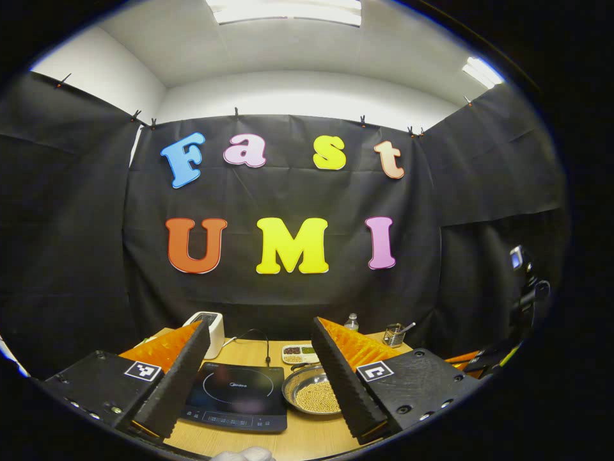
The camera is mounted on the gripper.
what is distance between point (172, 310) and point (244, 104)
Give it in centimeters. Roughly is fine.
176 cm.

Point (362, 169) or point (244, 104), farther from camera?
Point (244, 104).

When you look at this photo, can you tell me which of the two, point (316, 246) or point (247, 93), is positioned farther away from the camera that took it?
Point (247, 93).

